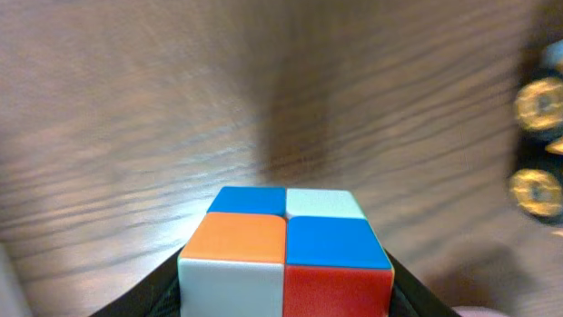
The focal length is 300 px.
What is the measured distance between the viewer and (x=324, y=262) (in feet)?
0.229

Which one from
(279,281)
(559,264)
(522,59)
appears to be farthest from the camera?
(559,264)

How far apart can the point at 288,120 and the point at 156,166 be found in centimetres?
7.6

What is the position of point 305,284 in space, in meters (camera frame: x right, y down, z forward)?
(0.006, 0.030, 0.070)

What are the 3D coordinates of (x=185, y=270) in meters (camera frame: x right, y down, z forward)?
(-0.023, 0.027, 0.070)

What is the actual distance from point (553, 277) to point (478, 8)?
6.20 inches

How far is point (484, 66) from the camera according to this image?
0.144m

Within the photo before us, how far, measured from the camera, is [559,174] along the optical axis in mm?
129

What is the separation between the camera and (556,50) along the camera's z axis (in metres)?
0.124

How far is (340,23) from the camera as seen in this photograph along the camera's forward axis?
0.142 meters

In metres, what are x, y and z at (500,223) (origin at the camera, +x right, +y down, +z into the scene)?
(0.123, 0.037, 0.163)

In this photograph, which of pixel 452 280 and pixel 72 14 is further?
pixel 452 280

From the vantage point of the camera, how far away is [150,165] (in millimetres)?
161

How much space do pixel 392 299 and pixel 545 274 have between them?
16.3 cm

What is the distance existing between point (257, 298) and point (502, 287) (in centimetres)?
17.5

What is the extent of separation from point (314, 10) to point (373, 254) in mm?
117

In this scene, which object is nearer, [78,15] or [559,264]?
[78,15]

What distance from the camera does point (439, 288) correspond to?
17.3 cm

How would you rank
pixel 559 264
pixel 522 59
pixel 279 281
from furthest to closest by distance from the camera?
pixel 559 264 → pixel 522 59 → pixel 279 281

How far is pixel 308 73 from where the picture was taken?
0.148 metres

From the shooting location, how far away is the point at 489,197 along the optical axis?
160mm

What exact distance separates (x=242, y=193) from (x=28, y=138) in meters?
0.139

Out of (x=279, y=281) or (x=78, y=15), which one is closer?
(x=279, y=281)
